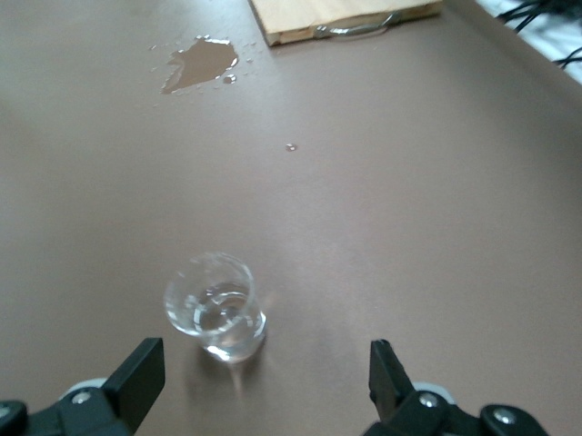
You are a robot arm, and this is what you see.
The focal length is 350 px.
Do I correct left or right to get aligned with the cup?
Left
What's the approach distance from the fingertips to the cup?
8.4 centimeters
